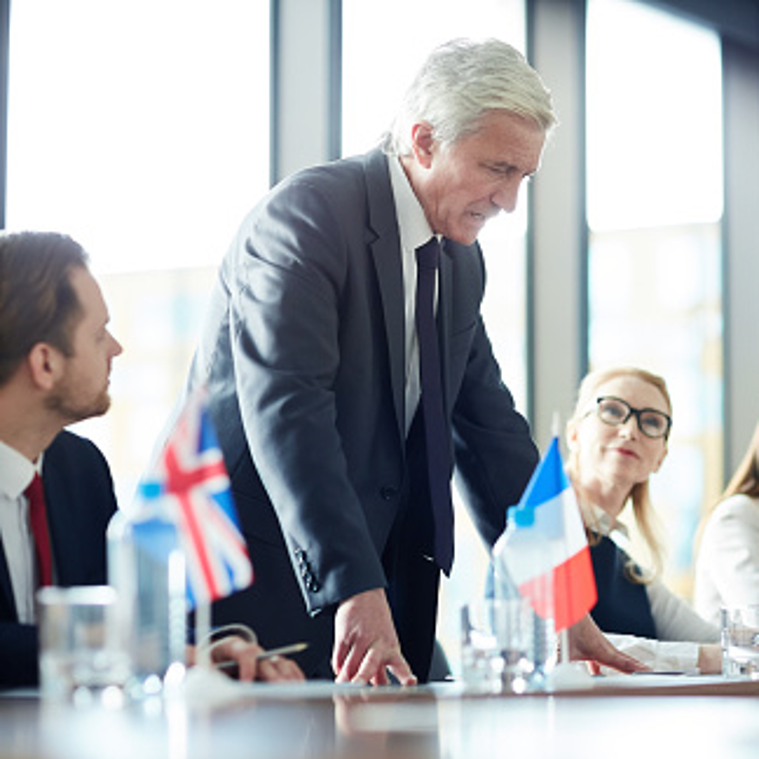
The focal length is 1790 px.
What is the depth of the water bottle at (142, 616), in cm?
204.4
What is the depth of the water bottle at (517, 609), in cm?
240.8
